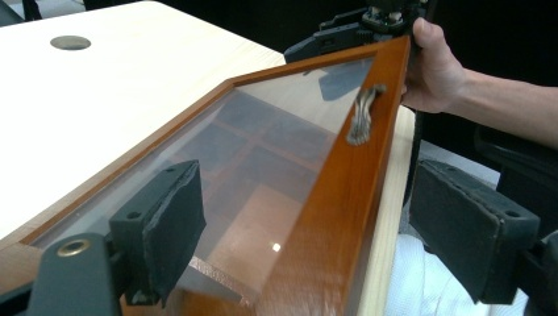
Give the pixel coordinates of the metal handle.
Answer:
(363,113)

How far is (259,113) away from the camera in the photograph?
0.854 ft

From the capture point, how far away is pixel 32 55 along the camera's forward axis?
1.248 feet

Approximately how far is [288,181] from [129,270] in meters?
0.11

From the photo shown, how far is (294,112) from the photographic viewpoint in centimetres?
23.9

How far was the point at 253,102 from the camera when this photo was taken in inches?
11.20

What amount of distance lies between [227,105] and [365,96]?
6.48 inches

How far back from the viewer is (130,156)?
0.777 feet

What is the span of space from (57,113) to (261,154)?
0.27 meters

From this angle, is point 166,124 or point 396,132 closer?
point 166,124

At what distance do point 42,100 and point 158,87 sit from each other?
0.423 feet

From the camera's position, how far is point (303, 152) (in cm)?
19.1

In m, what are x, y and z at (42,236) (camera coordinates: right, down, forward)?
(-0.154, 0.051, 0.184)

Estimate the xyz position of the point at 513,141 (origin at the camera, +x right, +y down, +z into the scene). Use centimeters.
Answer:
(28.5, -2.0, 34.4)

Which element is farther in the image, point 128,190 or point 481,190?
point 128,190

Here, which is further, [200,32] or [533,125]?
[200,32]

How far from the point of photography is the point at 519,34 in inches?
34.21

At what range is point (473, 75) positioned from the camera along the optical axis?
1.008ft
